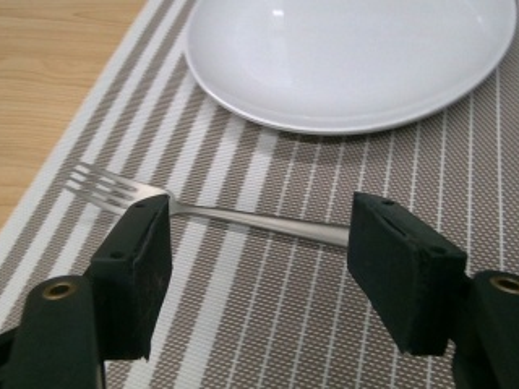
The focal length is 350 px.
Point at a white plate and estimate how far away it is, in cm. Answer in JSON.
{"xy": [321, 67], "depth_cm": 23.0}
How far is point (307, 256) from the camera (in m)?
0.174
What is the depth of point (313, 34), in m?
0.244
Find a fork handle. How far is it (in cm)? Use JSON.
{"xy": [331, 234], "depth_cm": 17.7}
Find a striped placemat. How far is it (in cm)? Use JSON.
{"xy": [268, 323], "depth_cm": 16.2}
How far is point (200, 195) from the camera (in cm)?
20.3
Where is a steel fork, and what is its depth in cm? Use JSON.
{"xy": [125, 190], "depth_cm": 21.1}
